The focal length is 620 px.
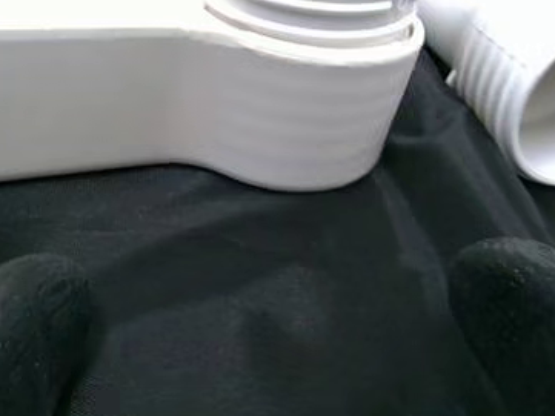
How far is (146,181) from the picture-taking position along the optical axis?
155 millimetres

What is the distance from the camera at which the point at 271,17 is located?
0.131 m

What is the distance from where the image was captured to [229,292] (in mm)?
129

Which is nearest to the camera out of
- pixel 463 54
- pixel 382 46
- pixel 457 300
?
pixel 457 300

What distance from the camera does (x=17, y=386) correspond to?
0.224ft

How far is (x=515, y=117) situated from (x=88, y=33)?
4.22 inches

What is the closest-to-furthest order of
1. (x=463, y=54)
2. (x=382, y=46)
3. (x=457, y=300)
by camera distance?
(x=457, y=300) → (x=382, y=46) → (x=463, y=54)

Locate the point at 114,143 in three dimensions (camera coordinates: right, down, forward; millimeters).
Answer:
(-39, -16, 147)

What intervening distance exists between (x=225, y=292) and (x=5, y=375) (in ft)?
0.217

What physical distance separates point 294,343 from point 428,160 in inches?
2.73

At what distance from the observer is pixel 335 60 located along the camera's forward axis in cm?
13.3

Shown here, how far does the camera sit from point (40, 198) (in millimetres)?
145

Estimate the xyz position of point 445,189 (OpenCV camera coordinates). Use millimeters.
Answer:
(41, -5, 156)

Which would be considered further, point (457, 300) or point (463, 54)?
point (463, 54)

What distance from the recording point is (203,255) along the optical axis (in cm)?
13.7

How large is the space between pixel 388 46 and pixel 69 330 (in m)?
0.091

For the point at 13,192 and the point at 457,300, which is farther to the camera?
the point at 13,192

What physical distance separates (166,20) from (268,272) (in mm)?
58

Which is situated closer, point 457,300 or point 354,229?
point 457,300

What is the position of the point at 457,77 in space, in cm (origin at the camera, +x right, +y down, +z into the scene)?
(5.4, -4.0, 19.4)

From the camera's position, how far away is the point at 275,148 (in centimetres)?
14.9

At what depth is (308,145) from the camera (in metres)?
0.148

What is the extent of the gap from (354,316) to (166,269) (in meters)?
0.040
